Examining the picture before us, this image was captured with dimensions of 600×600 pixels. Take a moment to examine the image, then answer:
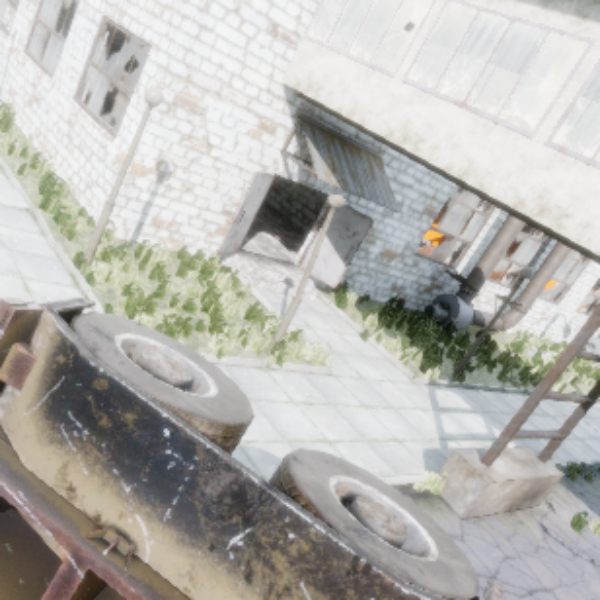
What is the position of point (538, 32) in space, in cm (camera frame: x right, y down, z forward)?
(487, -546, 1361)

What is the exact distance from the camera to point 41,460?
3.13 metres

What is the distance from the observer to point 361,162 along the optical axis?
52.8ft

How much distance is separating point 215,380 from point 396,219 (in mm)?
15642

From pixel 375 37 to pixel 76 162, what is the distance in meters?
11.6

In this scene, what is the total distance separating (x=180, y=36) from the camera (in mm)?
12481

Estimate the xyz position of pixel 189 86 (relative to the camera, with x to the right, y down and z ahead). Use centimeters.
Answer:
(-230, -433, 1297)

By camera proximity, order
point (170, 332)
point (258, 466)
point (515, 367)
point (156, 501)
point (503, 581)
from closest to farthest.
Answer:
point (156, 501) → point (258, 466) → point (503, 581) → point (170, 332) → point (515, 367)

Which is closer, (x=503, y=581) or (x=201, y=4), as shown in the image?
(x=503, y=581)

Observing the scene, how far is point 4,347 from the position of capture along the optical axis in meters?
3.26

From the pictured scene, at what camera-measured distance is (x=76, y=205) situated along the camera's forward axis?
1436 centimetres

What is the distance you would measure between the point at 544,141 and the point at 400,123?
2.79 meters

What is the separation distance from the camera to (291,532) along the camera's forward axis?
2830mm

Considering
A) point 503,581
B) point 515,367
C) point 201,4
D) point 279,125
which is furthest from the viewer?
point 515,367

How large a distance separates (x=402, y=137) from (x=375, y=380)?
5.22 m

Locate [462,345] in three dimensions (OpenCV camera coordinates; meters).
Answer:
(5.21, 1.56, 20.55)

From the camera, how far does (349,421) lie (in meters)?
11.3

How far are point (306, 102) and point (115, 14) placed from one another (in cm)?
484

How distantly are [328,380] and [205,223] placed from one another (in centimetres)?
514

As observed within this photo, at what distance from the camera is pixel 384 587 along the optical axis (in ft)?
8.97

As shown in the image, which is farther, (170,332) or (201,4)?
(201,4)

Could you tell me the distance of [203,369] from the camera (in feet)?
13.7

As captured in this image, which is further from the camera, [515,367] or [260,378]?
[515,367]
